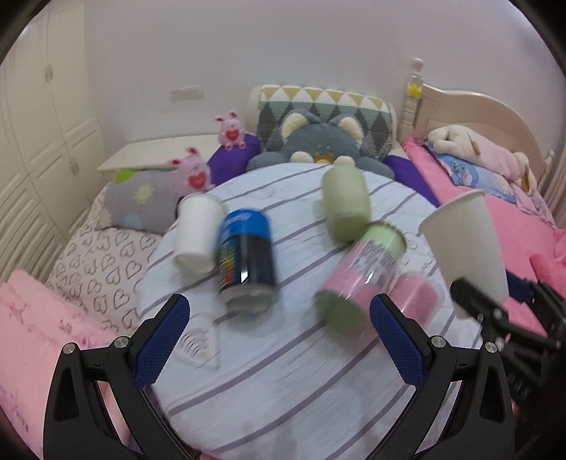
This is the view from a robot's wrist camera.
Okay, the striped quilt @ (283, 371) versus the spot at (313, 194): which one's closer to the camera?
the striped quilt @ (283, 371)
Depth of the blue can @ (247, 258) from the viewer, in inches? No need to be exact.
approx. 9 inches
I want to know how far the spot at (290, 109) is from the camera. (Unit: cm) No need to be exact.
approx. 90 centimetres
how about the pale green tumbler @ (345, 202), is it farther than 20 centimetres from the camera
yes
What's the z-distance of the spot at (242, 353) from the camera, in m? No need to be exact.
approx. 0.20 metres
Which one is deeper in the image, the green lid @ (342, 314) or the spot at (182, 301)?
the green lid @ (342, 314)
